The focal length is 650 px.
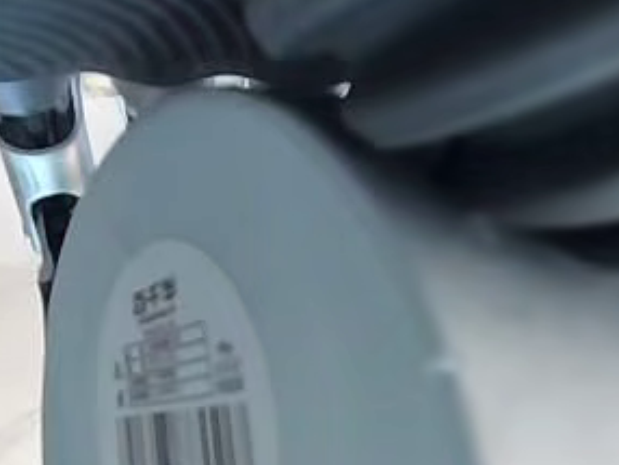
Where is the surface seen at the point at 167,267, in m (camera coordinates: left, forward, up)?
(0.018, 0.079, -0.004)

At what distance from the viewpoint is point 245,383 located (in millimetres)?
70

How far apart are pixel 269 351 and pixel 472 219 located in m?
0.024

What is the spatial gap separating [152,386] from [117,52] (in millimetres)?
42

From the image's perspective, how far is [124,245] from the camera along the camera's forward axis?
0.285ft

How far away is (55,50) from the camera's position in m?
0.080

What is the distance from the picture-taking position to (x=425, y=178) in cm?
6.2

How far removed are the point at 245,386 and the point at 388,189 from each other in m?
0.027

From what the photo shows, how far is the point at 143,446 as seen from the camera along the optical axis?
0.280 ft

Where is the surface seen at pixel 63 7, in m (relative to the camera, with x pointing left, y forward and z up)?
(0.028, 0.073, 0.025)

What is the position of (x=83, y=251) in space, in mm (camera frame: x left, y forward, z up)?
(34, 95, -3)

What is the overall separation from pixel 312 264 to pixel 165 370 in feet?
0.098

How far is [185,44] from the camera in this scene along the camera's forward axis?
0.249 feet

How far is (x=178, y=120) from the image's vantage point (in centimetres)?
7.6

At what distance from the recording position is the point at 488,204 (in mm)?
61

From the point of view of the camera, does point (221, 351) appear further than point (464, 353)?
Yes

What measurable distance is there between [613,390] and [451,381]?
0.051ft

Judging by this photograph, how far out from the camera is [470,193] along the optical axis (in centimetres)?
6.2
